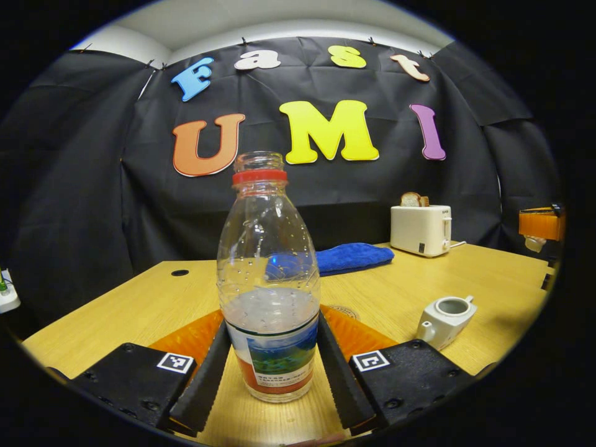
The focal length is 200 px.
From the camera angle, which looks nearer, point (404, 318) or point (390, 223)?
point (404, 318)

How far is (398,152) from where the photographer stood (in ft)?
2.141

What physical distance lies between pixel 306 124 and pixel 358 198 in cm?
36.4

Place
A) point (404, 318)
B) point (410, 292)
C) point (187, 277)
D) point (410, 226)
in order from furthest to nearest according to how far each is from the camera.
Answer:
point (410, 226), point (187, 277), point (410, 292), point (404, 318)

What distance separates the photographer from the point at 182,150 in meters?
0.616

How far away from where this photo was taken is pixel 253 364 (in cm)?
8.4

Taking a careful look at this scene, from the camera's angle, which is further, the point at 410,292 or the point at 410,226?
the point at 410,226

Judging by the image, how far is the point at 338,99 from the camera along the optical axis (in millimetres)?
643

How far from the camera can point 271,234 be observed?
0.091 metres

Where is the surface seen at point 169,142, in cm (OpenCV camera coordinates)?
(-50.8, -38.1, 61.0)

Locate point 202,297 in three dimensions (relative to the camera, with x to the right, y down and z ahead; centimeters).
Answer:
(-18.7, 16.8, 33.1)

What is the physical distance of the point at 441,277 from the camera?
13.65 inches

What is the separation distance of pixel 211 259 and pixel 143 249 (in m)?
0.310

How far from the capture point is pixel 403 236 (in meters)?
0.579

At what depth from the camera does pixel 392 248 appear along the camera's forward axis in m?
0.644

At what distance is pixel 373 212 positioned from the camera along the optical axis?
68.2cm

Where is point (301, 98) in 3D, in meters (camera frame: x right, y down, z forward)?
(0.030, -0.569, 0.642)

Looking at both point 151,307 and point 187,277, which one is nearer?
point 151,307

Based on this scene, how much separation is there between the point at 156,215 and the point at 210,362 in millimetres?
754

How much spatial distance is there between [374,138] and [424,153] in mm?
229

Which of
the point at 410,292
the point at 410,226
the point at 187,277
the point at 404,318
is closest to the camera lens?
the point at 404,318

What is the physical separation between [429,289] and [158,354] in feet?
1.386

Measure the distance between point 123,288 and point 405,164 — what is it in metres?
1.013
